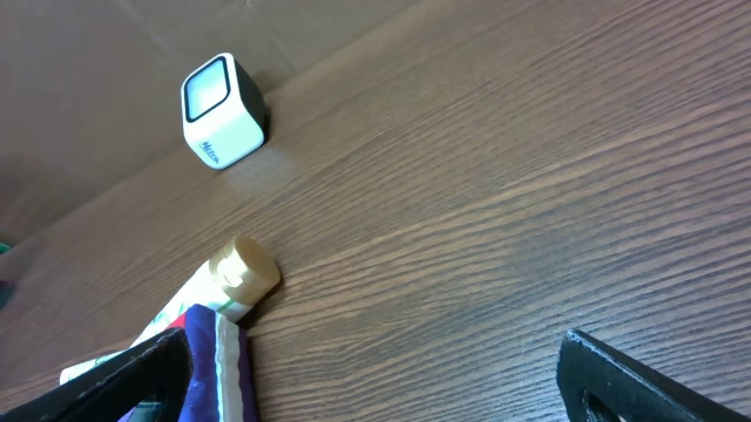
(1) If the photo were flipped vertically, which side would the white barcode scanner at (223, 97) be on, left or right?
Solution: left
(2) Which side of the gold cap at (243, 269) do I nudge, right or left, so it ends up closer to the middle of the image?
Solution: left
(3) Suppose the gold cap at (243, 269) and the white barcode scanner at (223, 97) were shifted, keeping their distances from the camera, so it looked straight through both. Which would be at the back, the white barcode scanner at (223, 97) or the gold cap at (243, 269)?
Solution: the white barcode scanner
(4) Which is safer from a crop that removes the bottom part of the photo, the gold cap at (243, 269) or the white barcode scanner at (223, 97)?
Solution: the white barcode scanner
